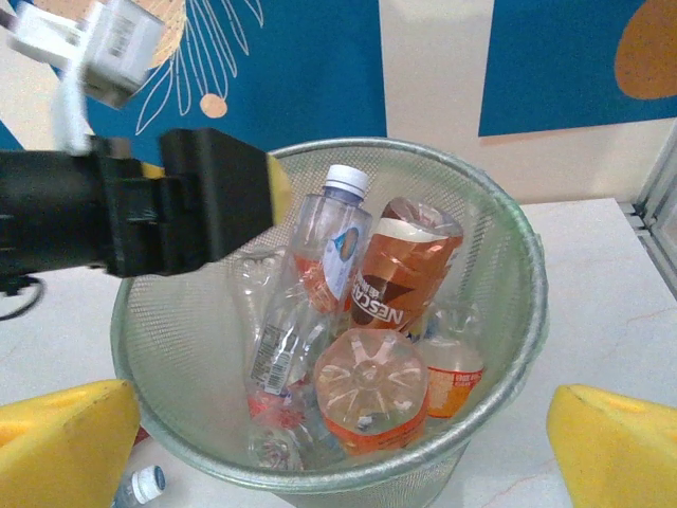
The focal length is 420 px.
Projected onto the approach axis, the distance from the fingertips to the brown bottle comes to seven inches.
